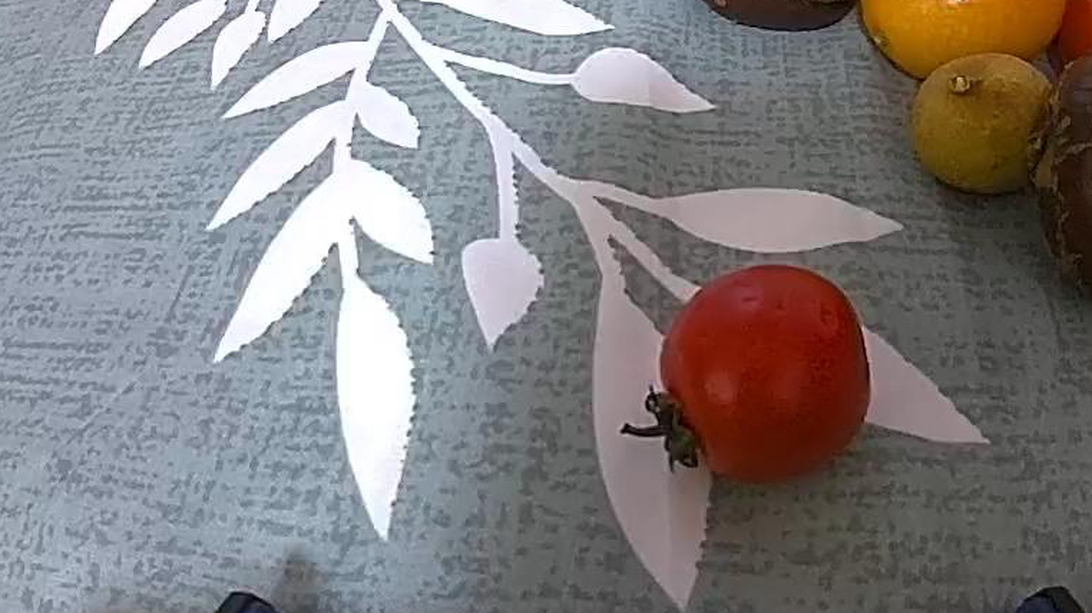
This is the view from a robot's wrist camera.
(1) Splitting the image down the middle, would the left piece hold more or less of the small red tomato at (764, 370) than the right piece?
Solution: less
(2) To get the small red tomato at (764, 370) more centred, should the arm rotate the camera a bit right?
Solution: yes
